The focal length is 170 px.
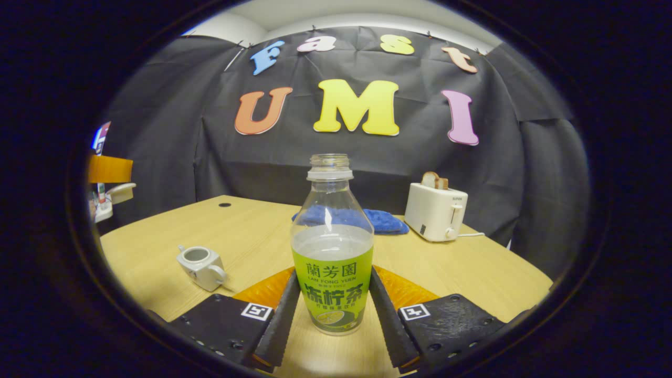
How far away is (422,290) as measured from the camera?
0.084 m

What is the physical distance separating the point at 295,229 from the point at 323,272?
0.127ft

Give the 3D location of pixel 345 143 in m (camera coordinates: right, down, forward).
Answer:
(0.032, -0.229, 0.649)

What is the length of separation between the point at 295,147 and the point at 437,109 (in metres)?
0.650

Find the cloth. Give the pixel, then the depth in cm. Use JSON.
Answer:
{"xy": [386, 220], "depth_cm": 49.9}

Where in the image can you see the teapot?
(201, 266)

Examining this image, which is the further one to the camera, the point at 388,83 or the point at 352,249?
the point at 388,83

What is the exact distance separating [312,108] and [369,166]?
39.6cm

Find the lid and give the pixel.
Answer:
[122, 191]

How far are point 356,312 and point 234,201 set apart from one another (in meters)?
0.760

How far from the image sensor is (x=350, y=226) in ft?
0.351

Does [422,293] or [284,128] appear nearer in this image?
[422,293]

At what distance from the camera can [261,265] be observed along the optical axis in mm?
257

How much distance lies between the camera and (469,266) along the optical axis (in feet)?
0.822

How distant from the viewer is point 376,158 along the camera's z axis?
63.0 cm

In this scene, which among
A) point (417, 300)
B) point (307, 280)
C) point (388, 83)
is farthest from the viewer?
point (388, 83)

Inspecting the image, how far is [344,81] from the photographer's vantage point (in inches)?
24.43

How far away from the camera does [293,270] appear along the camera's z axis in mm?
126

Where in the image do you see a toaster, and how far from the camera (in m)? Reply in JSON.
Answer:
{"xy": [434, 212], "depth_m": 0.392}

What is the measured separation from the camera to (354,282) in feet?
0.338

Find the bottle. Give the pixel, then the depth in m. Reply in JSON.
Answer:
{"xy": [331, 247], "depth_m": 0.099}

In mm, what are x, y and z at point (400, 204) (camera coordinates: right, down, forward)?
(257, 52, 645)

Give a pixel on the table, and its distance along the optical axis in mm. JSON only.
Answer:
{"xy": [252, 237], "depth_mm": 363}
